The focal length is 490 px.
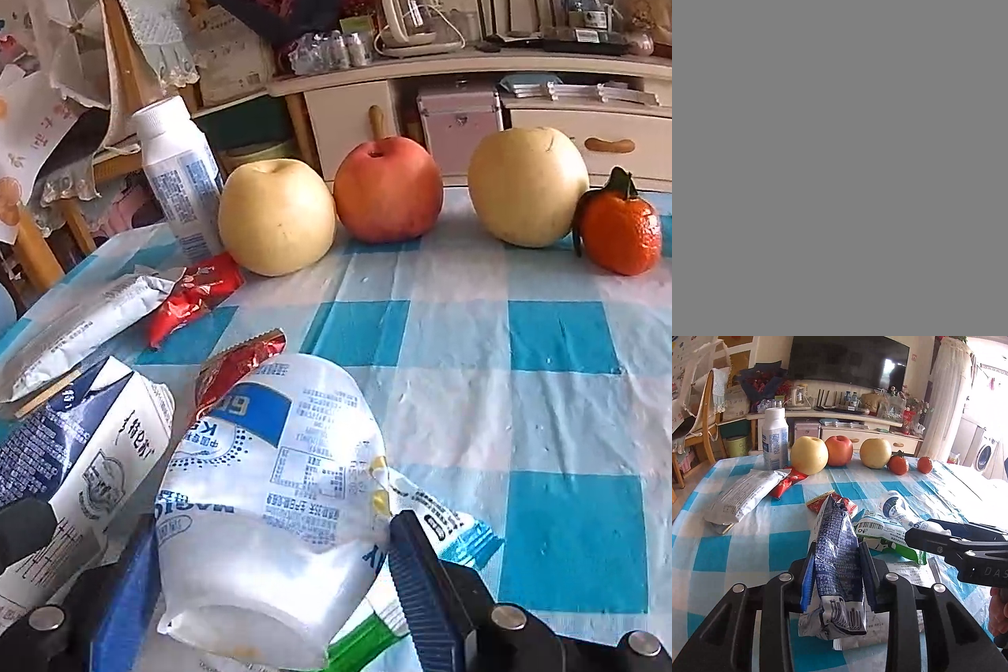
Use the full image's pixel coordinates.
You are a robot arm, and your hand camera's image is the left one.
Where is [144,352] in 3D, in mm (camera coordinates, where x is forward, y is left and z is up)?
(296, 123, -9)

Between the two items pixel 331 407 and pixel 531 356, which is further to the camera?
pixel 531 356

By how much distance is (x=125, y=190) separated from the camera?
68.42 inches

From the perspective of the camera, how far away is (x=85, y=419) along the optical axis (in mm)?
149

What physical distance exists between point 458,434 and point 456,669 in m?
0.14

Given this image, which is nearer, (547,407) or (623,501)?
(623,501)

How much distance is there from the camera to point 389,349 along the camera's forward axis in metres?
0.25

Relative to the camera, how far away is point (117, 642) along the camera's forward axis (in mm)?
68

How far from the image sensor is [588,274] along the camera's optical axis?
26.3 centimetres

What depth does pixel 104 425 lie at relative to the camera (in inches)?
6.08

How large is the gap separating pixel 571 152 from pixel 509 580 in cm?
24.2

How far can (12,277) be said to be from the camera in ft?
4.38

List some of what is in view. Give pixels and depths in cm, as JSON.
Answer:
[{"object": "crumpled white plastic bottle", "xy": [276, 484], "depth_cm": 11.4}]

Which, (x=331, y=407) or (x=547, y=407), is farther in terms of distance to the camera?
(x=547, y=407)

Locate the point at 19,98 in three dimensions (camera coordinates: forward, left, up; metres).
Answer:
(1.051, 0.865, 0.724)

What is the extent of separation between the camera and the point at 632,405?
0.18 m

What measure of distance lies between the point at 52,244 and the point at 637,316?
164.7cm

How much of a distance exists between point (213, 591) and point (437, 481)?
0.12 metres
